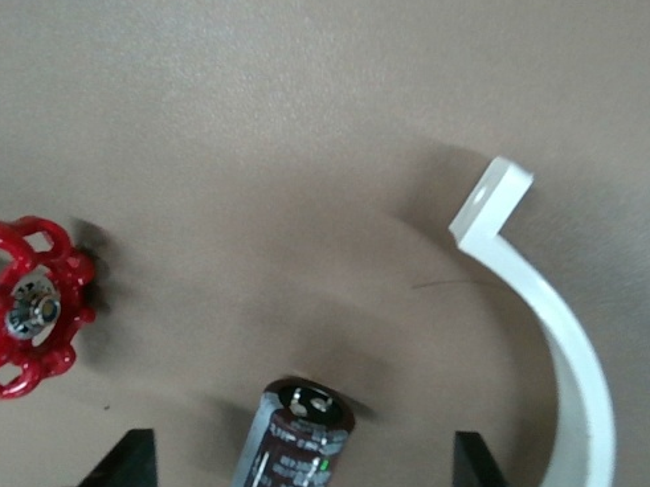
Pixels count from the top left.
Numbering them 1 and 2 from the left in this photo, which gets number 1, the red valve handwheel or the dark capacitor?
Options: the red valve handwheel | the dark capacitor
-> the red valve handwheel
A card covers exactly one half of the image, left or right. Which half must it be if the red valve handwheel is hidden?
Options: right | left
-> left
Suppose the image is a map with north at the bottom. Is the dark capacitor north of the red valve handwheel?
Options: no | yes
-> yes
